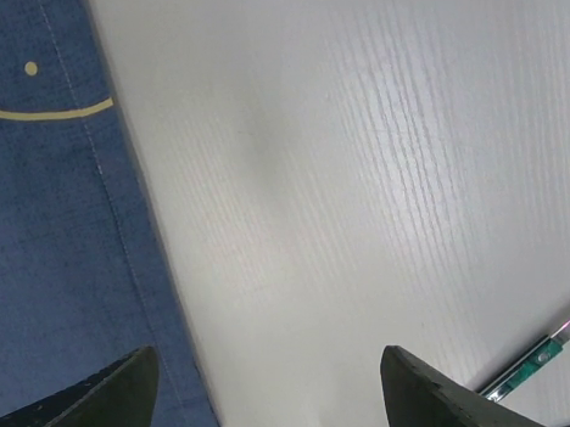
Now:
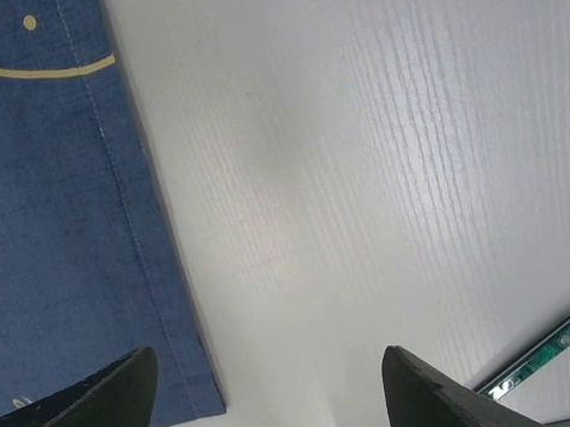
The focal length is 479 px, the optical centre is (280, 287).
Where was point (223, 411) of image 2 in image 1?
out of view
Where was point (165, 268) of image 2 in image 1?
[161, 296]
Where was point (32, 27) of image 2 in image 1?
[33, 72]
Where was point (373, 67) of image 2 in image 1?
[357, 108]
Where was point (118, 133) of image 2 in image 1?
[116, 170]
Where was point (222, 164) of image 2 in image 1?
[215, 198]
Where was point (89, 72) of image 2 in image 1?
[88, 114]
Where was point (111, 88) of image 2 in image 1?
[109, 128]
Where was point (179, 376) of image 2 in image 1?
[175, 399]
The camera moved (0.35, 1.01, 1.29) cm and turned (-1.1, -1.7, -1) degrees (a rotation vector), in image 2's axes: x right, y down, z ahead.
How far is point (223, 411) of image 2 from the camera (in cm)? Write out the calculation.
In image 1: out of view, so can't triangulate
Depth ≈ 33.3 cm
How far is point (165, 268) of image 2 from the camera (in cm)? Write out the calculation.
In image 1: (161, 296)
Lens distortion: small
Without the rotation = (161, 296) rotated by (1.1, 1.7, 1) degrees = (176, 285)
Disparity in y = 285 − 268 = 17 px
Pixels from centre = 285 − 287 = -2 px
Depth = (focal length × move down − pixels from centre × move ahead) / disparity = (479 × 1.01 − (-2) × 1.29) / 17 = (483.79 − (-2.58)) / 17 = 486.37 / 17 = 28.6 cm
